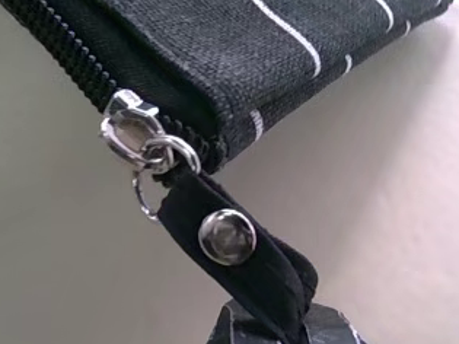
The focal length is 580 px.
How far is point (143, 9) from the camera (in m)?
0.091
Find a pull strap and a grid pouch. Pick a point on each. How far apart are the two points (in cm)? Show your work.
Pull strap: pixel (274, 283), depth ≈ 7.8 cm
Grid pouch: pixel (219, 8), depth ≈ 10.1 cm
Offset in the image plane ≈ 4.8 cm
Depth offset = 10.1 − 7.8 = 2.3 cm
Total distance = √(offset in the image plane² + depth offset²) = √(4.8² + 2.3²) = 5.3 cm
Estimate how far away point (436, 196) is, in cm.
14.5
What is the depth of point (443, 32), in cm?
17.0
